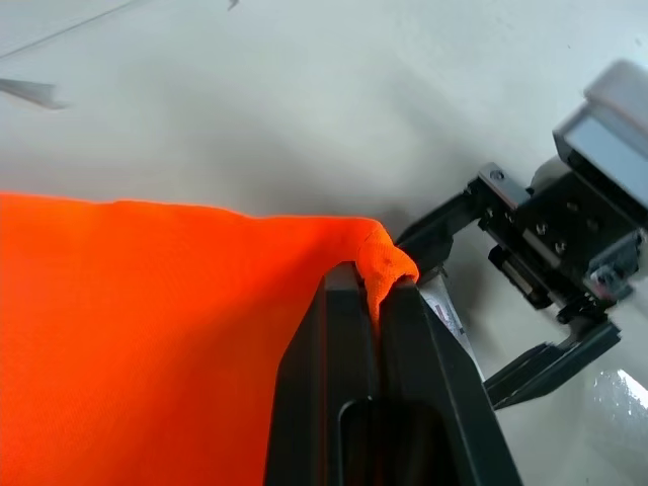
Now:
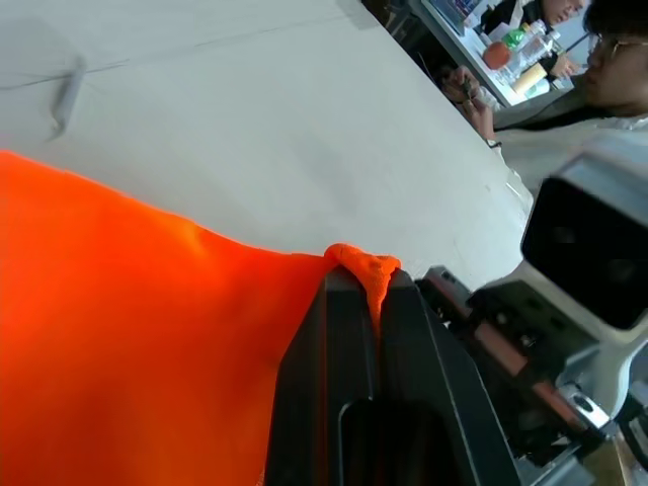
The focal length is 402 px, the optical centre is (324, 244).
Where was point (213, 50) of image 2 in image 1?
out of view
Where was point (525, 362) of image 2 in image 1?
moved
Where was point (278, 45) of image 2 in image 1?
out of view
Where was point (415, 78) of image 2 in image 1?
out of view
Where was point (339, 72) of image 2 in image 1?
out of view
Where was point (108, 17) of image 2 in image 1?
out of view
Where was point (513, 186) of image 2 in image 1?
out of view
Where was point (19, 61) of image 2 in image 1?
out of view
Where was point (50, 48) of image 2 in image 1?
out of view
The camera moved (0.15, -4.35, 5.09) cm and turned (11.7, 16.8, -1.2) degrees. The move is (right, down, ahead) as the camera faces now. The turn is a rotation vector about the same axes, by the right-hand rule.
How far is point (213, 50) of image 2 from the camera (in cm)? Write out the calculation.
In image 1: out of view, so can't triangulate
Depth by eye ≈ 27.2 cm
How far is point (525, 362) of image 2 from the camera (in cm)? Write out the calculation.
In image 1: it moved, so can't triangulate
Depth by eye ≈ 12.5 cm
